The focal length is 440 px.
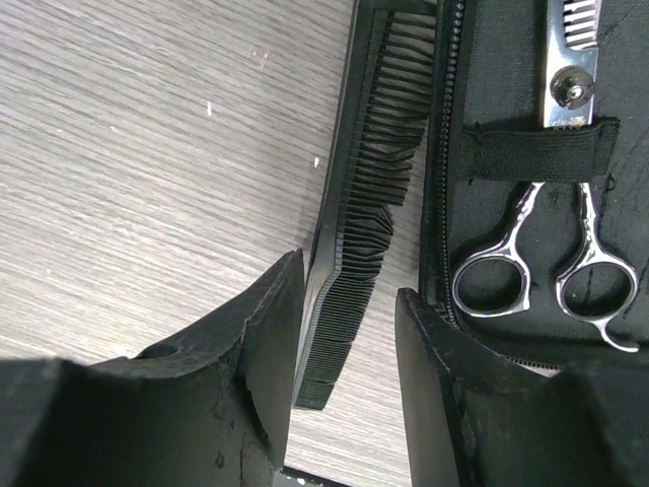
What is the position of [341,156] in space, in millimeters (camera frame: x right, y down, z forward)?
(5, -26, 131)

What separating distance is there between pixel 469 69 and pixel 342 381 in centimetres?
13.7

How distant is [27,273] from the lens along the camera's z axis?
7.20 inches

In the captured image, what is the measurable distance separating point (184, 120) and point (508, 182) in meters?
0.10

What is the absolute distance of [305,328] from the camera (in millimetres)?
173

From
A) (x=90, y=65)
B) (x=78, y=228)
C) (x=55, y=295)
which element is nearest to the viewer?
(x=90, y=65)

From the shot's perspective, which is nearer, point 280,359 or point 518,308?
point 280,359

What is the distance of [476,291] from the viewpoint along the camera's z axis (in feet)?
0.46

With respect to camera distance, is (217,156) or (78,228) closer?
(217,156)

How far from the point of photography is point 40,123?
0.471ft

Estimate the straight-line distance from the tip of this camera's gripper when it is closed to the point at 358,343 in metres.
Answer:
0.04

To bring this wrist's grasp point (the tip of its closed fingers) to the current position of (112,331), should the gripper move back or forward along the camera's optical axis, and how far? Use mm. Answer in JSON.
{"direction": "forward", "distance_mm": 46}

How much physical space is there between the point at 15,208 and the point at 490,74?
6.53 inches

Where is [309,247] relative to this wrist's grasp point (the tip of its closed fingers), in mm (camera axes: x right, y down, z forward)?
(-12, -16, 5)

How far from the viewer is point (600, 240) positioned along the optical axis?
12.7 cm

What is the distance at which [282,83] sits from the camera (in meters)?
0.12

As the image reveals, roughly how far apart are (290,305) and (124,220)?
0.07 m

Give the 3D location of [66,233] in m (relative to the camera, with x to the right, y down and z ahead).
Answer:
(-0.095, -0.004, 0.168)

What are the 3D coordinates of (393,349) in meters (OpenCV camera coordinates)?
(0.029, 0.043, 0.176)

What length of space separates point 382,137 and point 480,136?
0.03 m

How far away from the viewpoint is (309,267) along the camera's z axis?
0.16 metres

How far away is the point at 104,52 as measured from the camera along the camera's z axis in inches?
5.01

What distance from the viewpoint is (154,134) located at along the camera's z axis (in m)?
0.14

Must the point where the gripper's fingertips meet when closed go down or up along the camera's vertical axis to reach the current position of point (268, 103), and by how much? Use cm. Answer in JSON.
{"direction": "up", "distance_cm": 5.8}

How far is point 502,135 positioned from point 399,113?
29 mm

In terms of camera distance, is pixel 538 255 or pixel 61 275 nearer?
pixel 538 255

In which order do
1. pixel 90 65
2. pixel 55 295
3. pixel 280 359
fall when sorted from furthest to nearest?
pixel 55 295, pixel 90 65, pixel 280 359
